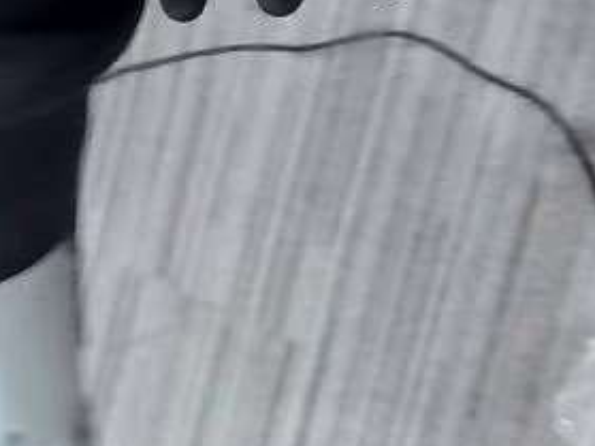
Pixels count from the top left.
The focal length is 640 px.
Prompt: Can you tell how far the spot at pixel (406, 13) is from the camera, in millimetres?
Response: Depth: 685 millimetres.

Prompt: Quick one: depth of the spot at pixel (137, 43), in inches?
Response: I'd say 31.9 inches.

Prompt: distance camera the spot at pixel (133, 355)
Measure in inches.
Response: Roughly 31.3 inches.

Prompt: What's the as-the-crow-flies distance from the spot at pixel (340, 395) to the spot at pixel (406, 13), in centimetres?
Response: Roughly 39.8 centimetres in a straight line.

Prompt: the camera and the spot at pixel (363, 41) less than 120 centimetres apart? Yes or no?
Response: Yes

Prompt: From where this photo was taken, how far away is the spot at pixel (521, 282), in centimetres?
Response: Looks like 63.5 centimetres.

